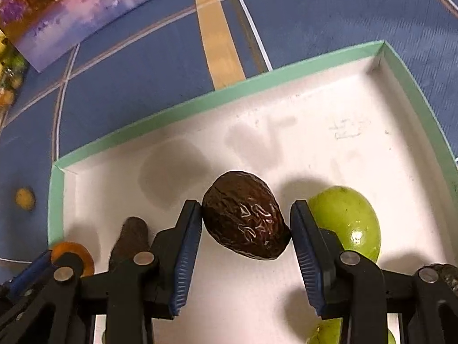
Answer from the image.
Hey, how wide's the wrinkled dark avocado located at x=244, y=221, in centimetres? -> I'd say 3.3 cm.
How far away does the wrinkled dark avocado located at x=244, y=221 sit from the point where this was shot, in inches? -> Approximately 4.2 in.
